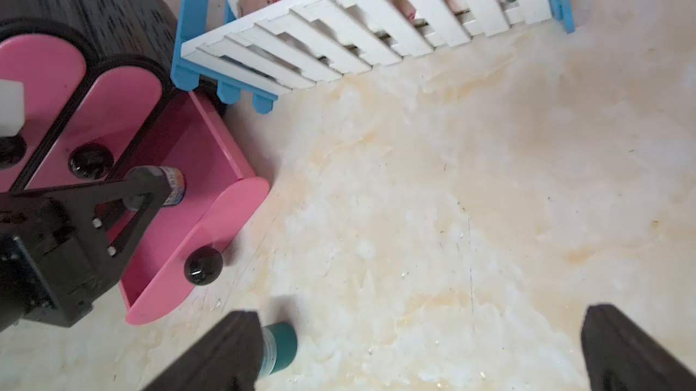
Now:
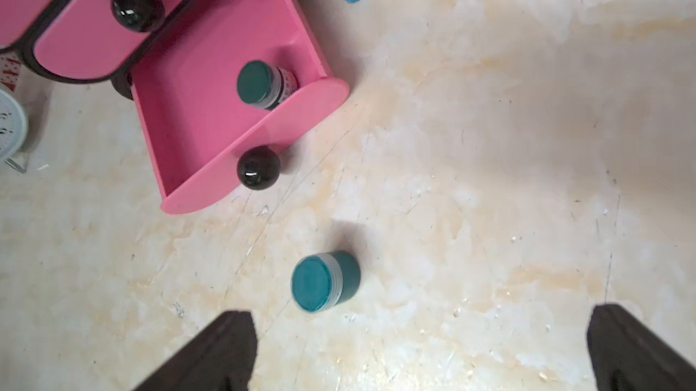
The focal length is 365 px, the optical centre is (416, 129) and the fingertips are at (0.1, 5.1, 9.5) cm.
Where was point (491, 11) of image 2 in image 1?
[364, 97]
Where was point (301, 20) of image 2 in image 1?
[221, 138]
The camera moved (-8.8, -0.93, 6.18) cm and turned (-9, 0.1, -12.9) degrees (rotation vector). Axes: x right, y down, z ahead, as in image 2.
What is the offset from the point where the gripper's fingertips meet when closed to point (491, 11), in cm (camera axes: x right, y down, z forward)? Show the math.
Match in image 1: (364, 97)
Lens distortion: small
With the camera's turn undone = (364, 97) rotated by (9, -0.1, 12.9) degrees = (377, 27)
Disparity in x = 377 - 491 = -114 px
Pixels from centre = 377 - 416 = -39 px
Depth = (focal length · move right - pixels from centre · move ahead) / disparity = (365 · (-8.8) - (-39) · 6.18) / (-114) = (-3212 - (-241.02)) / (-114) = -2970.98 / (-114) = 26.1 cm
Right of the camera ≈ 5.3 cm
Down from the camera ≈ -7.9 cm
Offset = (right, down, depth) - fingertips = (5.3, -7.9, 26.1) - (0.1, 5.1, 9.5) = (5.2, -13.0, 16.6) cm
Would the fingertips close on that exact spot? no
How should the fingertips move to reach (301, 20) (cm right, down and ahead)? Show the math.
Match in image 1: (221, 138)
Lens distortion: small
With the camera's turn undone = (221, 138) rotated by (9, -0.1, 12.9) degrees = (226, 36)
Disparity in x = 226 - 301 = -75 px
Pixels from centre = 226 - 416 = -190 px
Depth = (focal length · move right - pixels from centre · move ahead) / disparity = (365 · (-8.8) - (-190) · 6.18) / (-75) = (-3212 - (-1174.2)) / (-75) = -2037.8 / (-75) = 27.2 cm
Right of the camera ≈ -8.6 cm
Down from the camera ≈ -7.5 cm
Offset = (right, down, depth) - fingertips = (-8.6, -7.5, 27.2) - (0.1, 5.1, 9.5) = (-8.7, -12.6, 17.7) cm
Would the fingertips close on that exact spot? no
